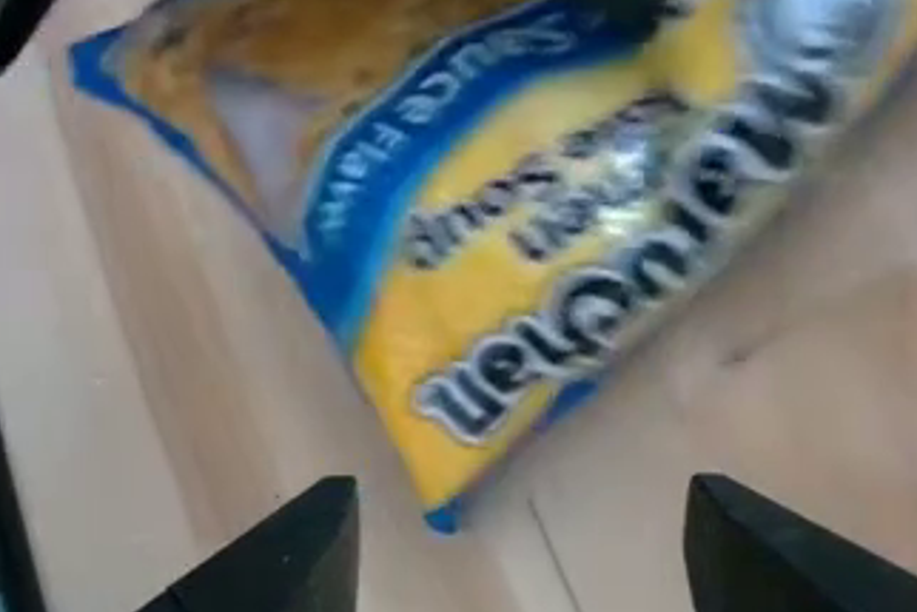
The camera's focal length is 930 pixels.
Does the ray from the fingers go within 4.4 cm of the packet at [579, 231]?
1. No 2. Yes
2.
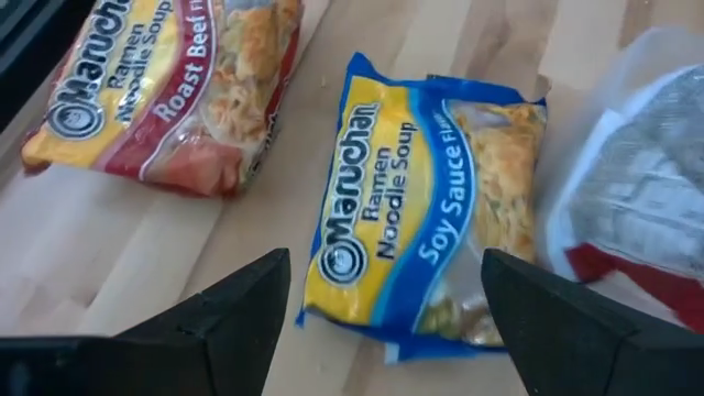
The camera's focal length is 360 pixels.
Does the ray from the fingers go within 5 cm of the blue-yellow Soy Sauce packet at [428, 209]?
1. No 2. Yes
2.
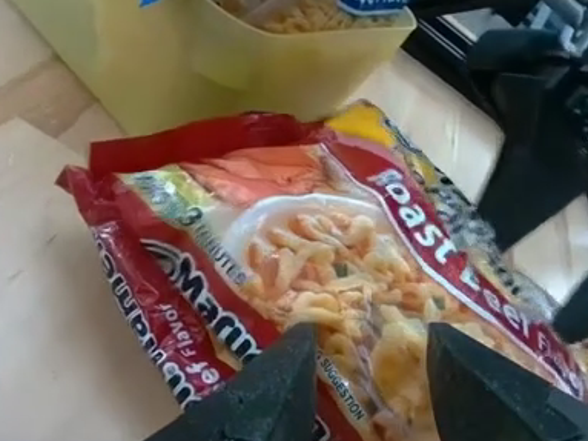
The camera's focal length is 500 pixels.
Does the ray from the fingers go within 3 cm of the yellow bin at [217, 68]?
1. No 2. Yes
1.
